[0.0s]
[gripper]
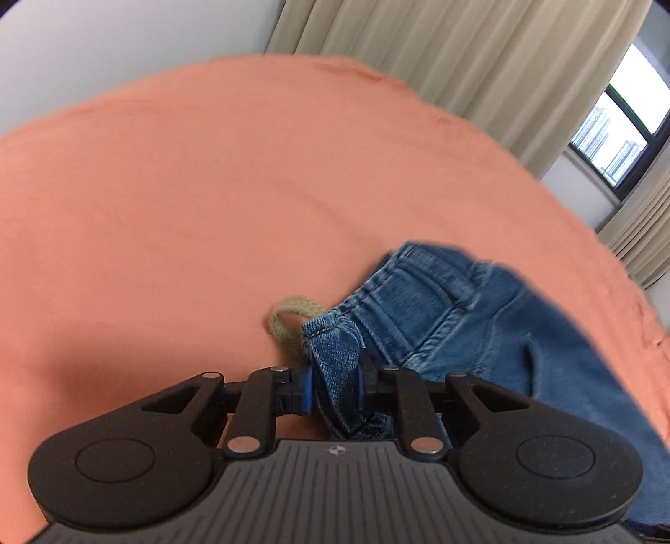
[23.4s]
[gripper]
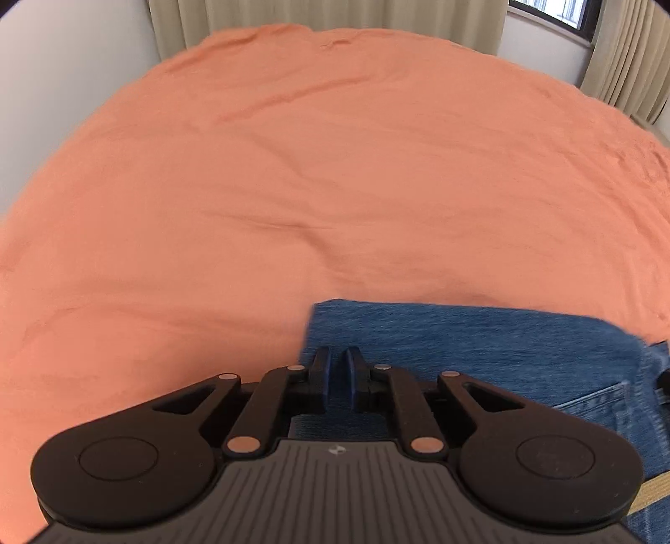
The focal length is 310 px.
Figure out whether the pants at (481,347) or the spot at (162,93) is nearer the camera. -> pants at (481,347)
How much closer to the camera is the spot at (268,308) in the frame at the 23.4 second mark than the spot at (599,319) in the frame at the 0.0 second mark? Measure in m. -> 0.199
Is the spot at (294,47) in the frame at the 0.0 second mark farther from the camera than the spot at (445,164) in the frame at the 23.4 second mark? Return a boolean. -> True
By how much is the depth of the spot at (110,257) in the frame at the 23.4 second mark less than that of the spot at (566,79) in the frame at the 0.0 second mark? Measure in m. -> 0.603
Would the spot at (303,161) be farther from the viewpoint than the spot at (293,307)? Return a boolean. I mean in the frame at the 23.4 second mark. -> True
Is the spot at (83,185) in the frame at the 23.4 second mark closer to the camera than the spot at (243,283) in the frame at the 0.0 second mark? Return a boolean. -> False
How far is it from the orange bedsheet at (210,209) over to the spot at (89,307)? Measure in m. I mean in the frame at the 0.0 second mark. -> 0.108
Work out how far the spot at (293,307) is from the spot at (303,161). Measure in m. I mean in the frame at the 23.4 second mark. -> 0.138
